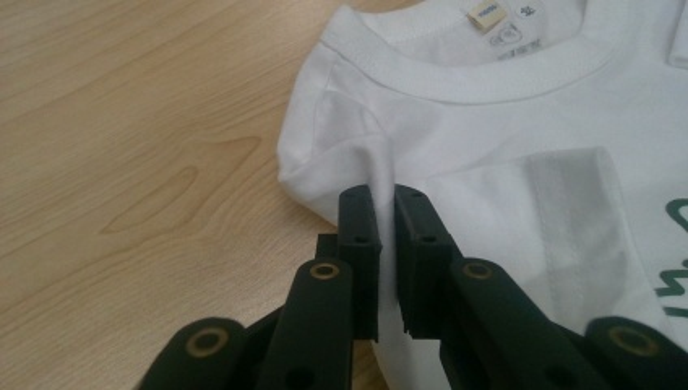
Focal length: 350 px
I'd like to know how much farther the spot at <554, 34> is than the spot at <409, 158> from where the camera is.

3.6 cm

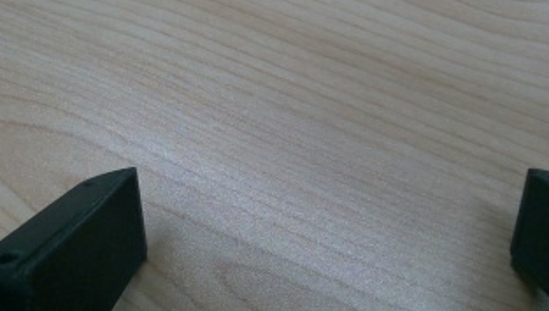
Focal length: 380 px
I'd like to know how much farther the spot at <279, 116> is than the spot at <532, 195> from where the camera is.

3.9 cm

